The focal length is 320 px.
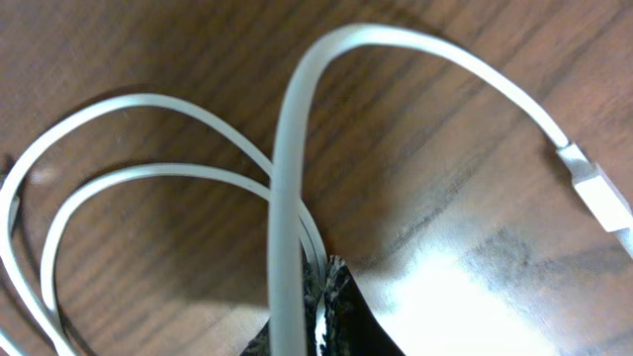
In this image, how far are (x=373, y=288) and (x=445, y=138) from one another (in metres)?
0.047

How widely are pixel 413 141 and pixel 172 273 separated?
3.14 inches

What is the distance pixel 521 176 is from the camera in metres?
0.086

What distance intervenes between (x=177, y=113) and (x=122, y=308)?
64 mm

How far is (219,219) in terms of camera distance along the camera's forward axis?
9.1 centimetres

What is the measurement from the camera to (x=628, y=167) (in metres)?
0.085

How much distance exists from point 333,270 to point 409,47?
2.39 inches

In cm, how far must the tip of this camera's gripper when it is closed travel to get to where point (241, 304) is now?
2.2

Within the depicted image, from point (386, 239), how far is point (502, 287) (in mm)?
38

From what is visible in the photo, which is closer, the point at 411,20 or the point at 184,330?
the point at 411,20

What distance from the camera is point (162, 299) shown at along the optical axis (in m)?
0.098

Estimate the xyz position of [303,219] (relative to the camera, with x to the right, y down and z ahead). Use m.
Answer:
(-0.003, 0.012, 0.089)

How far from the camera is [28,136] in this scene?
0.090m

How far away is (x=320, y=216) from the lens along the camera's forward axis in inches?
3.56

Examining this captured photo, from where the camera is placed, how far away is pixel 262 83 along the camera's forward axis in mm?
83

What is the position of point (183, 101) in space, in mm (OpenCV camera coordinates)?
(-35, -20, 85)

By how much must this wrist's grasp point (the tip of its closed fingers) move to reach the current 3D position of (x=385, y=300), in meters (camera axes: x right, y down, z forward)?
(0.021, 0.002, 0.000)

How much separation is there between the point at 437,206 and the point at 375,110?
1.25 inches

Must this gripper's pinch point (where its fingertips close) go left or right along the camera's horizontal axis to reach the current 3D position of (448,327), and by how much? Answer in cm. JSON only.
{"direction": "right", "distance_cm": 4.1}

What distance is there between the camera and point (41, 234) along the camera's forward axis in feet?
0.313

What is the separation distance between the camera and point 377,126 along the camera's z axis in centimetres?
8.5

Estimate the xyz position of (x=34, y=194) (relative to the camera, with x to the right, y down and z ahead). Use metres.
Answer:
(-0.082, 0.005, 0.093)
